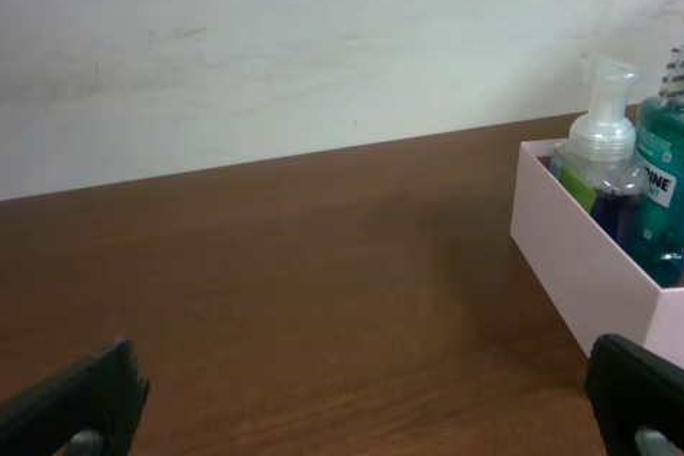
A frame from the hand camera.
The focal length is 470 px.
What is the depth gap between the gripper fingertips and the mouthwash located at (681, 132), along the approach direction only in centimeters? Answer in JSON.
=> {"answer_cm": 22.5}
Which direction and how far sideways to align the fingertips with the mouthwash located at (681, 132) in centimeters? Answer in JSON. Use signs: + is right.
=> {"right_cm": 20.6}
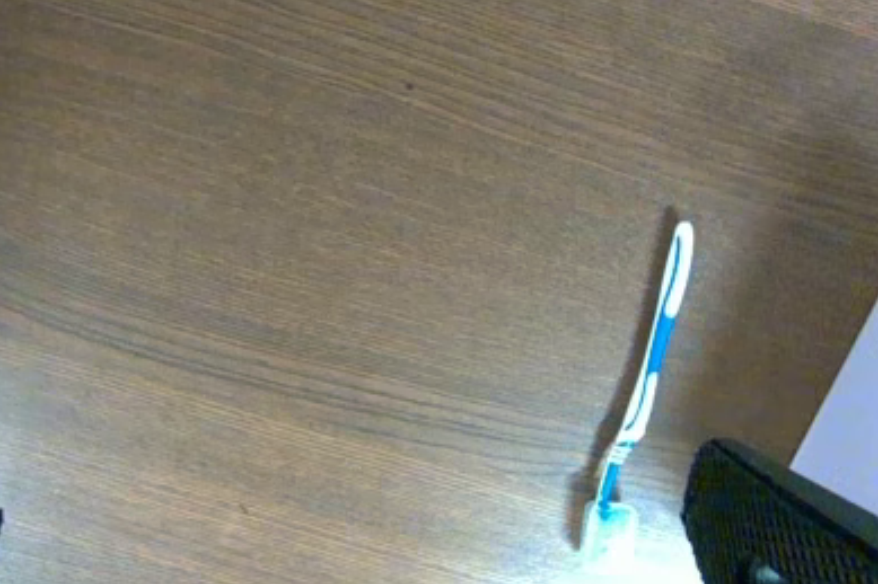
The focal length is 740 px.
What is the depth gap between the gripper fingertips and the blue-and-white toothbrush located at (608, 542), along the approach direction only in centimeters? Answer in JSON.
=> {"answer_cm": 19.7}
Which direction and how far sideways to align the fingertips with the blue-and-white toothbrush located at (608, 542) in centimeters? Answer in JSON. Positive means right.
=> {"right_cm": 13.6}
